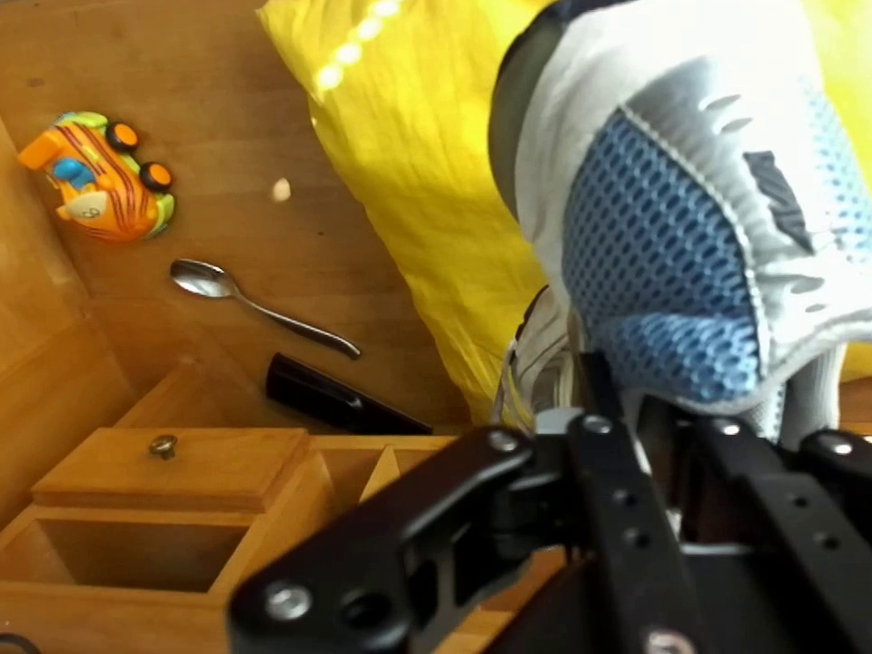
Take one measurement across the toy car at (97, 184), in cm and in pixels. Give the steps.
Real size ≈ 8.6 cm
Edges: (58, 217), (132, 156)
Apparent size = √((132 - 58)² + (217 - 156)²) = 96 px
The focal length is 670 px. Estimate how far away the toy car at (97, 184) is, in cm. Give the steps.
Distance = focal length × real size / apparent size = 670 × 8.6 / 96 = 60.0 cm
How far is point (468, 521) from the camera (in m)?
0.106
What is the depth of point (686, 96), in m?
0.141
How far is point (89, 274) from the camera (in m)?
0.712
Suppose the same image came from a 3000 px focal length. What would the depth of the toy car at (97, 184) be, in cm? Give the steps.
Distance = focal length × real size / apparent size = 3000 × 8.6 / 96 = 268.8 cm
